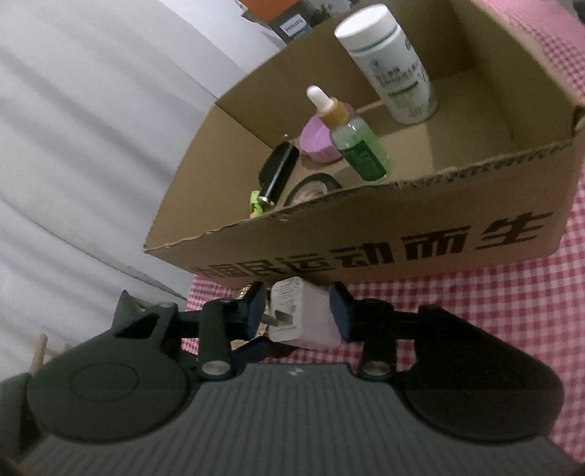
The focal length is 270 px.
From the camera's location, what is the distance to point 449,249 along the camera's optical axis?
11.9cm

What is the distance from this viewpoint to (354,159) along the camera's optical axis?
0.695 ft

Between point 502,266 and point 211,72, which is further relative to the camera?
point 211,72

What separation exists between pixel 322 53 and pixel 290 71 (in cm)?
4.4

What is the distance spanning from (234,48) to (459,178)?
1.525 meters

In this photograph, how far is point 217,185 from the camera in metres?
0.311

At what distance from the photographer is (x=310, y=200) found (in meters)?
0.101

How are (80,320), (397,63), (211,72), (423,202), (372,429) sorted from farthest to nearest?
(211,72), (80,320), (397,63), (423,202), (372,429)

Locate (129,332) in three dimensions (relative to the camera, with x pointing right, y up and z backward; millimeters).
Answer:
(-52, -34, -68)

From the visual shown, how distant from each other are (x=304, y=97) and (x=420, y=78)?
0.482ft

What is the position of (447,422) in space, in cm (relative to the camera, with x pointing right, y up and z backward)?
(2.8, -3.7, -3.5)

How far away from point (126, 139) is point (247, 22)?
3.408 ft

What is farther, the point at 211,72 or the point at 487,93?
the point at 211,72

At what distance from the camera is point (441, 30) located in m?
0.183

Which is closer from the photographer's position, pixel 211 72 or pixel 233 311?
pixel 233 311

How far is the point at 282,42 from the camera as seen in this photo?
1578 mm

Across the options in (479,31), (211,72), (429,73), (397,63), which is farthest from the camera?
(211,72)

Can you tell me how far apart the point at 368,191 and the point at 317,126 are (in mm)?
242

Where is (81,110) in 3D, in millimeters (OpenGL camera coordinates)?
(-942, 490, -838)

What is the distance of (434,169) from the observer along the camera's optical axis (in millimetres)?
197

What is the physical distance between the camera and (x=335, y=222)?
0.369 ft

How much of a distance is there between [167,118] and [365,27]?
49.70 inches

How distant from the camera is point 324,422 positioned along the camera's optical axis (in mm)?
40
